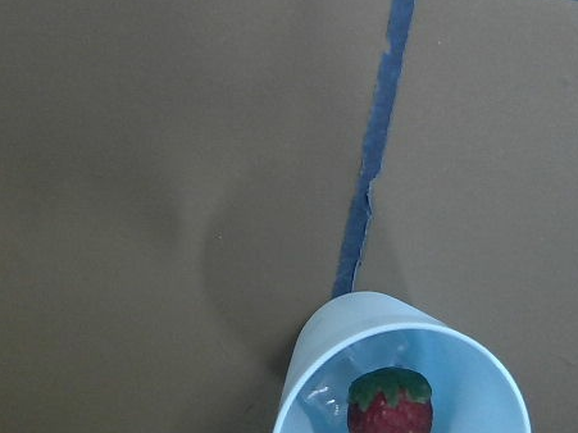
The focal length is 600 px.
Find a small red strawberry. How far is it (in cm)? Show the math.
Position in the image: (390, 406)
Edges: (347, 411), (432, 411)
Size in pixels = 432 - 347 = 85 px
True size ~ 3.3 cm
Depth = focal length * true size / size in pixels = 600 * 3.3 / 85 = 23.3 cm
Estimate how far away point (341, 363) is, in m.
0.243
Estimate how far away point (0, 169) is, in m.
0.230
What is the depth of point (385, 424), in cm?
22.1
